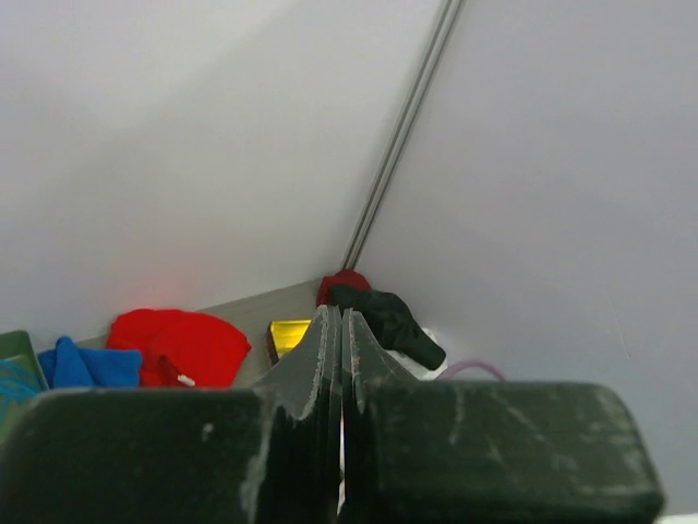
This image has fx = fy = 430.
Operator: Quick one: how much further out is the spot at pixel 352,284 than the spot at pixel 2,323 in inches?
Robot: 16.2 inches.
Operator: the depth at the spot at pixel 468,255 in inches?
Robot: 34.5 inches.
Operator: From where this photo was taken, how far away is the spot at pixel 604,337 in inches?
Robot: 28.1 inches.
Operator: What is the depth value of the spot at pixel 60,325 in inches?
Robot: 27.6 inches.
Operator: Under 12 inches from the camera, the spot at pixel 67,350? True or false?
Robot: False.
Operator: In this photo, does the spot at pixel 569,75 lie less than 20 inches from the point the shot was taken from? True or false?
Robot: False.
